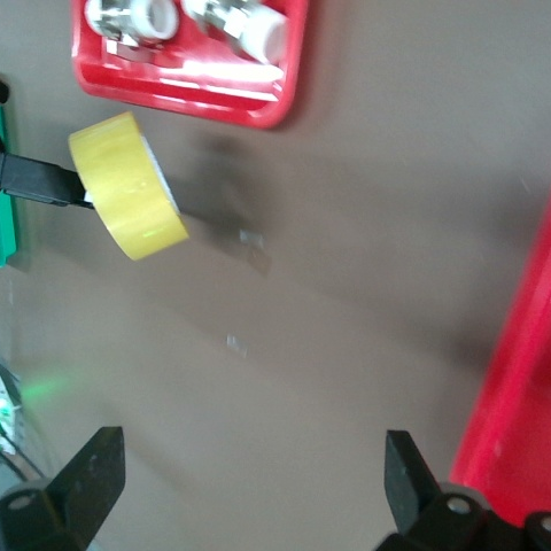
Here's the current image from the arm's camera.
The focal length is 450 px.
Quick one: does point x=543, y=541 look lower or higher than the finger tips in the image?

lower

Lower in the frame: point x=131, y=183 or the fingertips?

the fingertips

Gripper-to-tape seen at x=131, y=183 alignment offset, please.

left 4.1 inches, up 4.3 inches

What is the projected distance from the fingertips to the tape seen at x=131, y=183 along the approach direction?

7.2 inches

